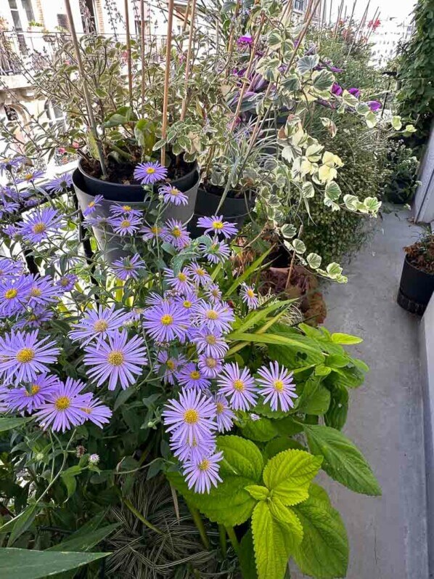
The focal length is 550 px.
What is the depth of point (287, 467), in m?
0.520
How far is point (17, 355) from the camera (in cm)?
38.9
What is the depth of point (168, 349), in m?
0.441
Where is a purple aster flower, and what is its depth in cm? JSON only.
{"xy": [116, 360], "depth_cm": 40.6}
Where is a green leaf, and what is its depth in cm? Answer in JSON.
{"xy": [342, 459], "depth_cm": 58.6}
